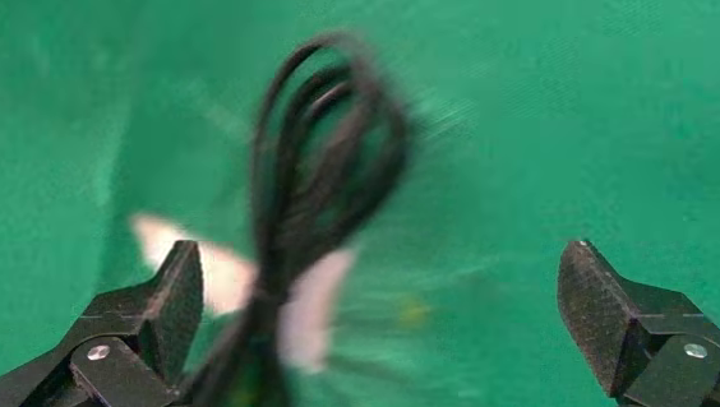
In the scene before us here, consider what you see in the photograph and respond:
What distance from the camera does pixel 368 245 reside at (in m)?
0.207

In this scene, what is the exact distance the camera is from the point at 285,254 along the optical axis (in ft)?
0.688

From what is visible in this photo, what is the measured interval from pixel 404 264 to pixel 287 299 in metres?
0.047

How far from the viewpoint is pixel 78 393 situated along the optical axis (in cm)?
10.0

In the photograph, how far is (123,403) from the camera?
0.090m

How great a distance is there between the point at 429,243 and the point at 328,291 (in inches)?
1.67

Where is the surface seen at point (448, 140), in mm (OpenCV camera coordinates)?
(32, -22, 201)

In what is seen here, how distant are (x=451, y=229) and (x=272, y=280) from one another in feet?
0.230

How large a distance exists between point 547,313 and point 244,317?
0.372 feet

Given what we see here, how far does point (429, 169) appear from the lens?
20.3 cm

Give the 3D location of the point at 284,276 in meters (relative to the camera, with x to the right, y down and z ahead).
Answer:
(-0.029, 0.028, 0.211)

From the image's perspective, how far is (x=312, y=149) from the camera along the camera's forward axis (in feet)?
0.679

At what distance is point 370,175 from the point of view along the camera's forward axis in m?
0.205

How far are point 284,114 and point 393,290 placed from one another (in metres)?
0.077

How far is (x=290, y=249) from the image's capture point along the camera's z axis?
0.687ft

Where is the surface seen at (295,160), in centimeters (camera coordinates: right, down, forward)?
(-2.4, -1.6, 20.8)

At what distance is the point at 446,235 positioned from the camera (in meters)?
0.203

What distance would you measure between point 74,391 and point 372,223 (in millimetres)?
124
